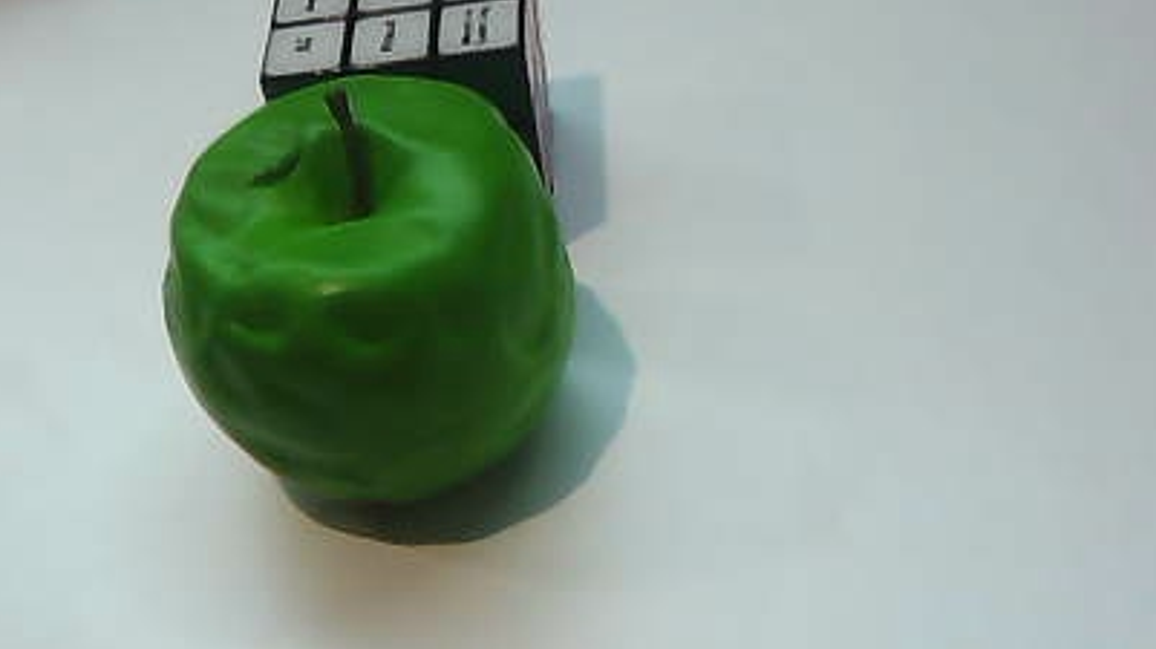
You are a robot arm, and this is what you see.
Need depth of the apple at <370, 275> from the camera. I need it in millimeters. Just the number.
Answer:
223
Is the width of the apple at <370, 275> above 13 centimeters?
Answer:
No
